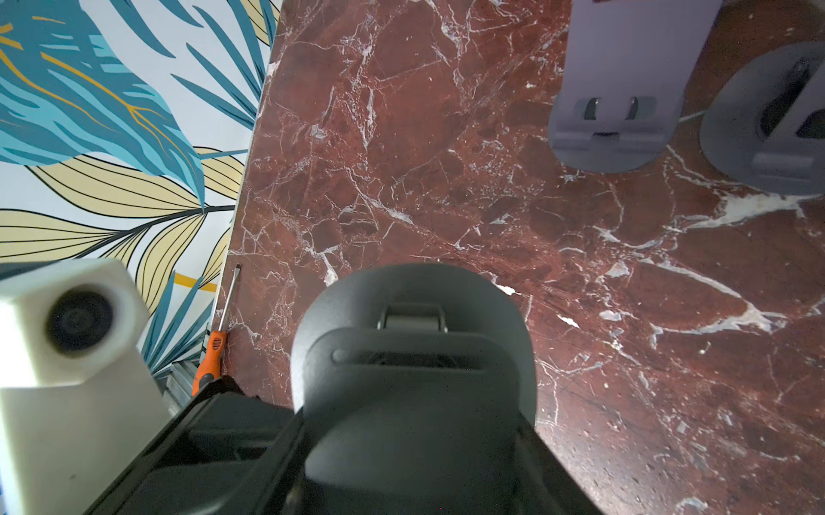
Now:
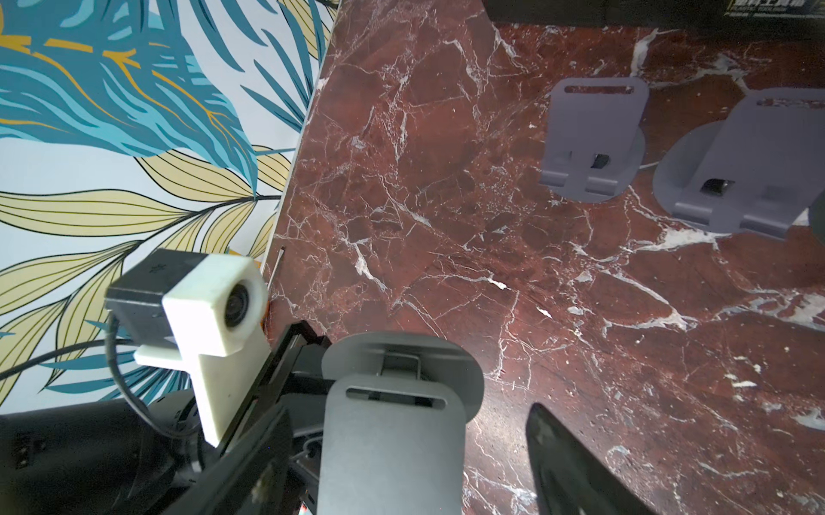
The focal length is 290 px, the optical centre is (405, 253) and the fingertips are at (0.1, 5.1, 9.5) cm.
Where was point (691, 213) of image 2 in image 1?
[781, 167]
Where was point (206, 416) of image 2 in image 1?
out of view
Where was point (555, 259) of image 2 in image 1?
[577, 251]
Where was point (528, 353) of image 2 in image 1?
[551, 376]
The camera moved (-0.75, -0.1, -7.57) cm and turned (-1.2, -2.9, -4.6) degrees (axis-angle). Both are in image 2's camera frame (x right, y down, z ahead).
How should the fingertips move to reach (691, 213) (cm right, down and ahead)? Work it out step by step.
Match in image 1: (781, 167)
Lens distortion: small
Without the rotation = (781, 167) rotated by (1.2, 2.9, 4.6) degrees = (832, 187)
Shift in x = 832 - 691 = 141 px
Pixels from centre = 832 - 405 = 427 px
Depth = (focal length · move right - pixels from centre · move ahead) / shift = (290 · (-0.75) - 427 · (-7.57)) / 141 = (-217.5 - (-3232.39)) / 141 = 3014.89 / 141 = 21.4 cm
Right of the camera ≈ 21.2 cm
Down from the camera ≈ -2.7 cm
Offset = (right, down, depth) - fingertips = (21.2, -2.7, 21.4) - (0.1, 5.1, 9.5) = (21.1, -7.8, 11.9) cm
Would the fingertips close on that exact spot? no
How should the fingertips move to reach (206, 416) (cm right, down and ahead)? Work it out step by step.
Match in image 1: out of view, so can't triangulate
Estimated depth ≈ 13.5 cm
Right of the camera ≈ -9.3 cm
Down from the camera ≈ 7.1 cm
Offset = (right, down, depth) - fingertips = (-9.3, 7.1, 13.5) - (0.1, 5.1, 9.5) = (-9.4, 2.0, 4.0) cm
Would the fingertips close on that exact spot? no
